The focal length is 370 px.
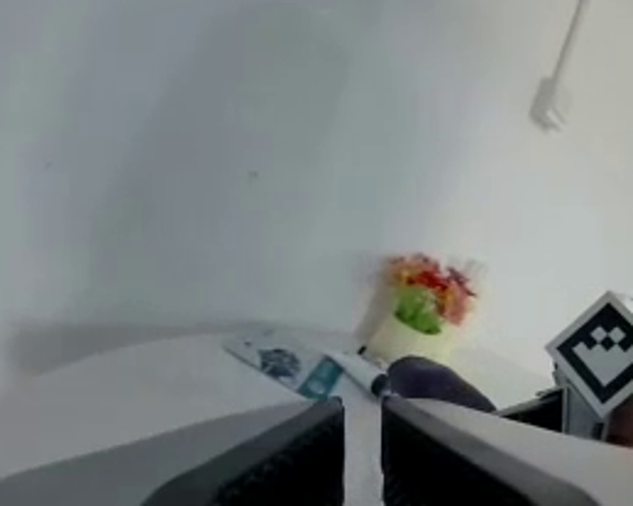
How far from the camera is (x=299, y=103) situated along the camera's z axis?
46.7 cm

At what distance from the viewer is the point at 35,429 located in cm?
24.7

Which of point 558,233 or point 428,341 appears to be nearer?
point 428,341

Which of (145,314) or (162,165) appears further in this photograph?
(145,314)

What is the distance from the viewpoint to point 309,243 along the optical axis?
553 millimetres

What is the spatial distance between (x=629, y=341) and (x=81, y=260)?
1.811ft

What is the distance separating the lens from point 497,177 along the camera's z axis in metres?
0.670

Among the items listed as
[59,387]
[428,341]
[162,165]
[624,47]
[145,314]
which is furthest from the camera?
[624,47]

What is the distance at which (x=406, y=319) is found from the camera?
0.592 meters

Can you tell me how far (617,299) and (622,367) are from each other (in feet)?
0.159

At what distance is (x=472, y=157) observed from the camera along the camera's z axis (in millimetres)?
625

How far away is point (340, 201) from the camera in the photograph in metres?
0.548

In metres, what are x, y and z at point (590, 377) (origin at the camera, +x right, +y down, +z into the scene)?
(0.182, 0.089, 0.207)

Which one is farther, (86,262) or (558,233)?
(558,233)

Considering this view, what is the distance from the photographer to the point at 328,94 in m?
0.477

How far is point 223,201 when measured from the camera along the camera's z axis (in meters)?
0.477

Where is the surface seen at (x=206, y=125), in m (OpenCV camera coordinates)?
(-0.138, -0.154, 0.433)

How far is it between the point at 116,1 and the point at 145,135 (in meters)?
0.159

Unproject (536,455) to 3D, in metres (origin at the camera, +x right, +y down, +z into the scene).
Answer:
(0.048, 0.047, 0.070)

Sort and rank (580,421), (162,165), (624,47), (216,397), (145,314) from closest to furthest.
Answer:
(580,421) < (216,397) < (162,165) < (145,314) < (624,47)

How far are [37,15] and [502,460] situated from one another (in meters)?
0.519

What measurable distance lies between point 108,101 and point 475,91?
0.564 meters

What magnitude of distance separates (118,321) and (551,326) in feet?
3.717
